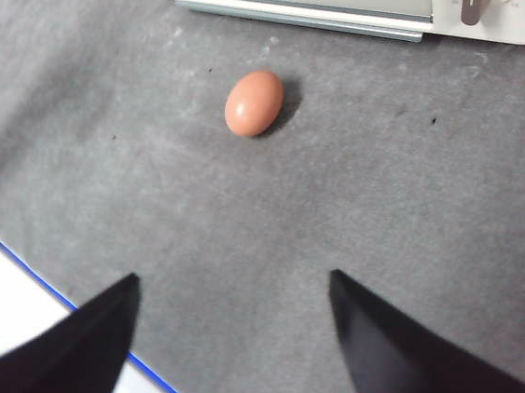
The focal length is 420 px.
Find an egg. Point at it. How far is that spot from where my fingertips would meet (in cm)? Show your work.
Where the fingertips would meet: at (237, 284), depth ≈ 12.3 cm
Egg: at (255, 101), depth ≈ 33.5 cm
Ahead = object depth − fingertip depth = 33.5 − 12.3 = 21.2 cm
Right of the fingertips ≈ 1.6 cm
Down from the fingertips ≈ -9.5 cm
Straight-line distance = √(ahead² + right² + down²) = √(21.2² + 1.6² + (-9.5)²) = 23.3 cm
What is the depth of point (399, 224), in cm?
28.2
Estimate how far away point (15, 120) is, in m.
0.534
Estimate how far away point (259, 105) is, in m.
0.335
